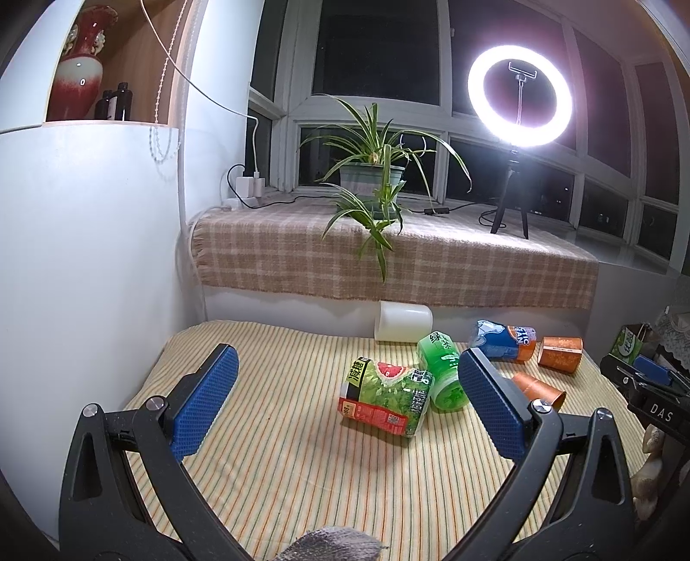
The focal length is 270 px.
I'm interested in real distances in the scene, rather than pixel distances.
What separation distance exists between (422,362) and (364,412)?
0.480 feet

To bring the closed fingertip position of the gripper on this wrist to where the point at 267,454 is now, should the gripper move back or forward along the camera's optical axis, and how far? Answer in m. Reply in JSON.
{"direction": "forward", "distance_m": 0.108}

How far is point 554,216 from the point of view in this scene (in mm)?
1138

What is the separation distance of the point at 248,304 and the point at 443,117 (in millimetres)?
1110

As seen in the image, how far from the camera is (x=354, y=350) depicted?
44.6 centimetres

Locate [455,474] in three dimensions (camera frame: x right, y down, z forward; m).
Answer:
(0.126, 0.230, 0.218)

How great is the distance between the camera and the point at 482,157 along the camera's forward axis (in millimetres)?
1078

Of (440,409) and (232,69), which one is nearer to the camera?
(440,409)

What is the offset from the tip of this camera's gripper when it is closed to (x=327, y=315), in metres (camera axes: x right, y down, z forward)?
(-0.033, 0.048, 0.379)

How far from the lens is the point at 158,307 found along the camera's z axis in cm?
40.9

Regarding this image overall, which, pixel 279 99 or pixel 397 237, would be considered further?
pixel 279 99

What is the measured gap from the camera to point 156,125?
1.074 feet

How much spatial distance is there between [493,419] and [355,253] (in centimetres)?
40.0

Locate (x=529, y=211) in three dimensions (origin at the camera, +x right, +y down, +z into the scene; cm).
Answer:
(99.6, -32.7, 115.0)

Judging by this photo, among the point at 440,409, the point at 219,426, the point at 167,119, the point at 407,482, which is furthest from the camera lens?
the point at 167,119

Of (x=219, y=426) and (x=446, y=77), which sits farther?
(x=446, y=77)

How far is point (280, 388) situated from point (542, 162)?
1522 millimetres

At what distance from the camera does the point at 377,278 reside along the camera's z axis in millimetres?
476

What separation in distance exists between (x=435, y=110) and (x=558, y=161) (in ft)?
2.48

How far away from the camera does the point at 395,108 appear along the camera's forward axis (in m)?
1.00

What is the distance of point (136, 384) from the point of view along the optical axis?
0.33 metres

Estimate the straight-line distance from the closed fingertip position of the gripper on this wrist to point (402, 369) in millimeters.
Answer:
187

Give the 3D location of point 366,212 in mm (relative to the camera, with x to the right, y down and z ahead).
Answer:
(32, -88, 385)

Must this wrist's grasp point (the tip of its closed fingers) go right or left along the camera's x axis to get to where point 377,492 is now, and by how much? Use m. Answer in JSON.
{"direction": "right", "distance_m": 0.034}

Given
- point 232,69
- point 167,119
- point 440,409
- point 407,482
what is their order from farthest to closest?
point 232,69, point 167,119, point 440,409, point 407,482

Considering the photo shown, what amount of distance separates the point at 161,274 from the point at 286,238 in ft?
0.84

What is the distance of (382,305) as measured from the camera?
455 mm
